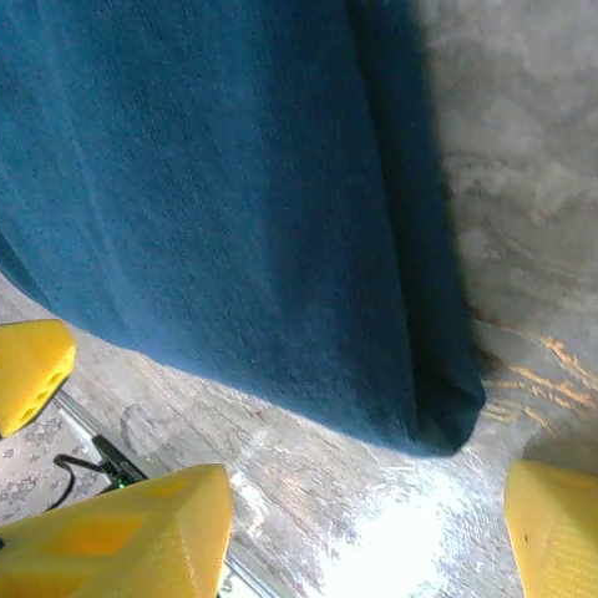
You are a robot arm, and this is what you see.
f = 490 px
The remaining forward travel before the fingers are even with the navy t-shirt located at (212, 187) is 0.02 m.
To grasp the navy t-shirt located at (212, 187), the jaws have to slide left.
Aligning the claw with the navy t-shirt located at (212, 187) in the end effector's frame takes 0.03 m to the left and 0.05 m up.
